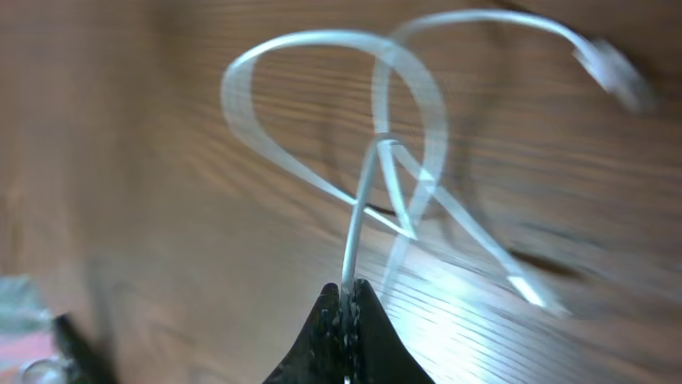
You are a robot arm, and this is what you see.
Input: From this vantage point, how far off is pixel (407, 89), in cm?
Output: About 20.0 centimeters.
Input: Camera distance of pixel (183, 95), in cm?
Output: 34.2 centimeters.
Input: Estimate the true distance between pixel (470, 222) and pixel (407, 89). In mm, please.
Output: The distance is about 83 millimeters.
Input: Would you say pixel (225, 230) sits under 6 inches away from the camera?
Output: No.
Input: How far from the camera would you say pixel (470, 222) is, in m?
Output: Looks like 0.185 meters.
